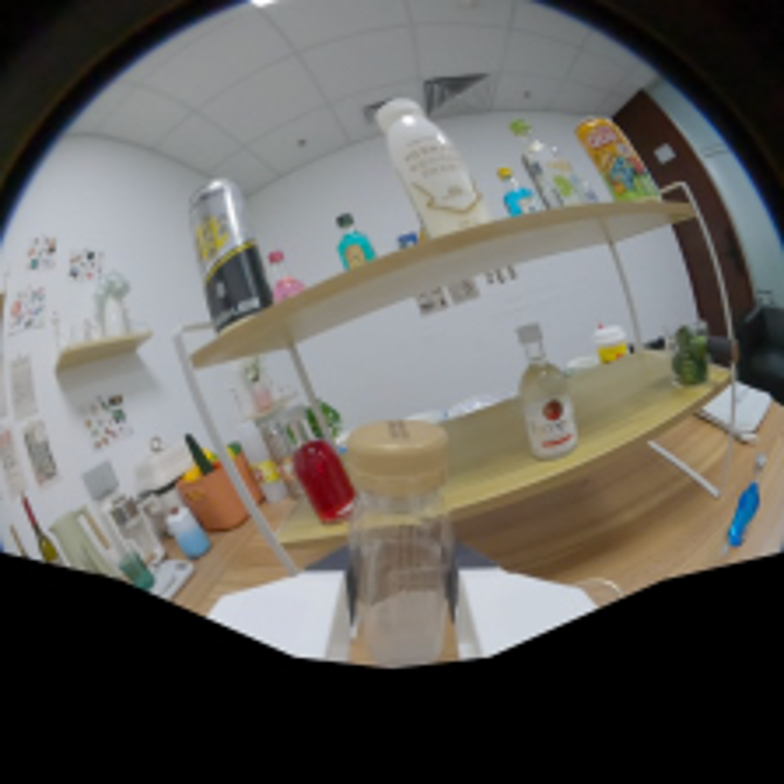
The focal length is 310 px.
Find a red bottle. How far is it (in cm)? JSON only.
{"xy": [320, 470], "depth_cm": 22.4}
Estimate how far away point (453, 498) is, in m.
0.211
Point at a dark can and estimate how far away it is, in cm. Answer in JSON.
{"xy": [225, 250], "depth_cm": 18.8}
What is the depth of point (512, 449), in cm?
24.5
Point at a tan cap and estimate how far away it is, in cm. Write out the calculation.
Position in the image: (386, 460)
Opposite edges: (348, 458), (446, 458)
Apparent size = 446 - 348 = 98 px
Physical size ≈ 2.9 cm
Depth = focal length * physical size / apparent size = 310 * 2.9 / 98 = 9.2 cm
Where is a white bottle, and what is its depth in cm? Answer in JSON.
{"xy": [442, 190], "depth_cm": 17.1}
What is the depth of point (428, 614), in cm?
9.7
